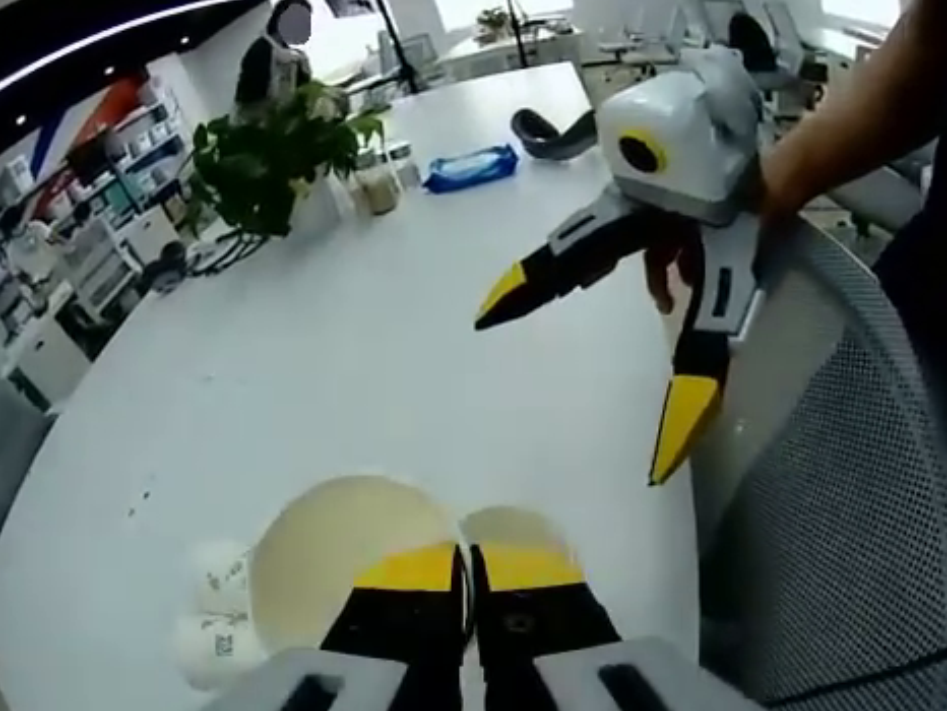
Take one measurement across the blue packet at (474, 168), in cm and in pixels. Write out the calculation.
Physical size ~ 16.6 cm
Opposite edges: (426, 179), (516, 160)
Size in pixels = sqrt((516 - 426)**2 + (179 - 160)**2) = 92 px
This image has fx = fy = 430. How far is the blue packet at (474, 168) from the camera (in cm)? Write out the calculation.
Distance from the camera = focal length * physical size / size in pixels = 430 * 16.6 / 92 = 77.6 cm
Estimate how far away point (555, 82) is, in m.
1.230
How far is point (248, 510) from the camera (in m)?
0.367
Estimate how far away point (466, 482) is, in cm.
33.5
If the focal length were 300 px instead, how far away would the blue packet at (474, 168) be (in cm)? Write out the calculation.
Distance from the camera = focal length * physical size / size in pixels = 300 * 16.6 / 92 = 54.1 cm
